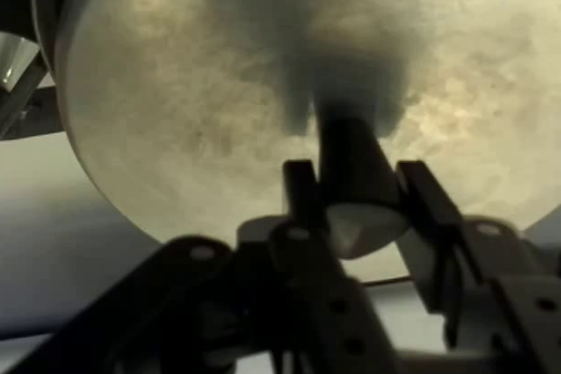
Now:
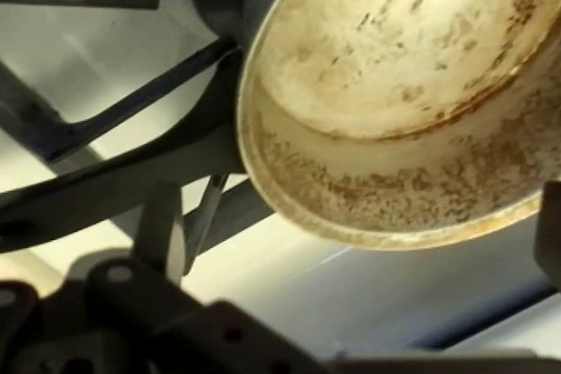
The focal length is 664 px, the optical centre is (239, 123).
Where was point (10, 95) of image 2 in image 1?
out of view
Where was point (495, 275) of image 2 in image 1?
hidden
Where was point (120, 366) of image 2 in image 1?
on the gripper
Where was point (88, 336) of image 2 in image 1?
on the gripper
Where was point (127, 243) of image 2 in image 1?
out of view
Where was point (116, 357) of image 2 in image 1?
on the gripper
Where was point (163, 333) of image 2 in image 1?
on the gripper
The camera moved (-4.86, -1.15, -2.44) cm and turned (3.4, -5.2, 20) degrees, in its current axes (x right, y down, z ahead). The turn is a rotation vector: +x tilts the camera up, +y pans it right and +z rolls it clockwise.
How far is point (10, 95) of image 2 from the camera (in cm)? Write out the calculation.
In image 1: out of view, so can't triangulate
Depth by eye ≈ 28.6 cm
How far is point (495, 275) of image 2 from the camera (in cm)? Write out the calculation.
In image 1: hidden, so can't triangulate
Depth by eye ≈ 45.2 cm
